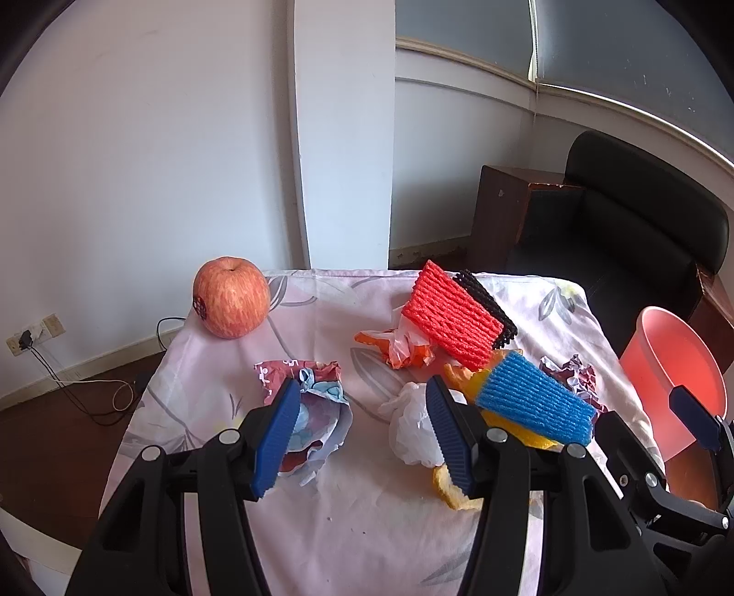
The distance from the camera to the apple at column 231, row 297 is 23.7 cm.
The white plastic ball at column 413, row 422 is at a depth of 16.0 cm.
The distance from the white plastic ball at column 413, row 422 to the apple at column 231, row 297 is 18.7 cm.
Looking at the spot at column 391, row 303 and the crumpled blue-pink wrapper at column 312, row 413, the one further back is the spot at column 391, row 303.
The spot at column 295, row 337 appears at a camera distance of 27.4 cm.
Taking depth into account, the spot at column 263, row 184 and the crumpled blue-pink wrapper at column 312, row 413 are 73.7 cm apart.
